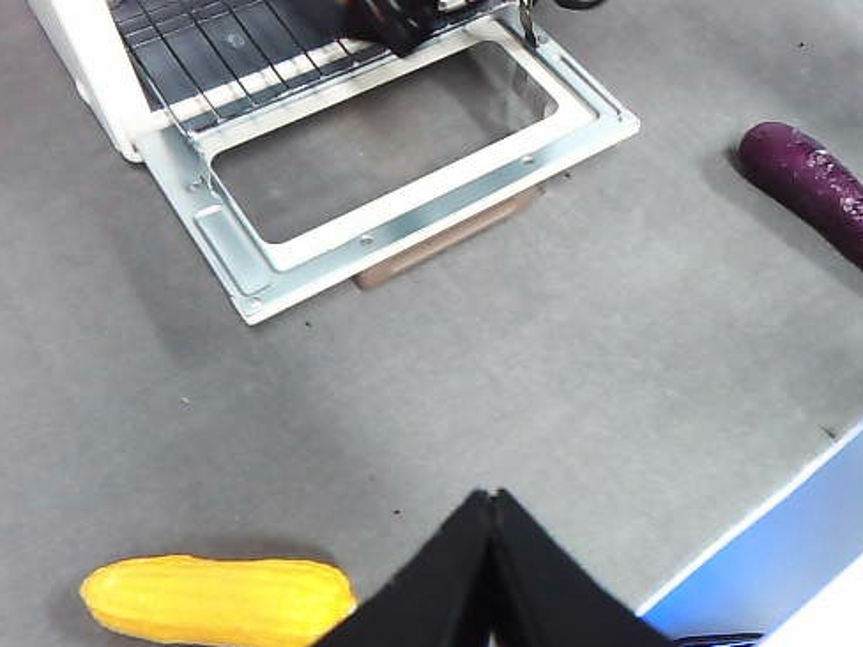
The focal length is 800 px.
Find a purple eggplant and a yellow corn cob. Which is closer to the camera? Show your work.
Purple eggplant: at (791, 167), depth ≈ 55.9 cm
Yellow corn cob: at (260, 605), depth ≈ 39.0 cm
Compare the depths: 39.0 < 55.9
Closer: yellow corn cob
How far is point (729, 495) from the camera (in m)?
0.47
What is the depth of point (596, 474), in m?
0.48
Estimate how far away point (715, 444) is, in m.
0.49
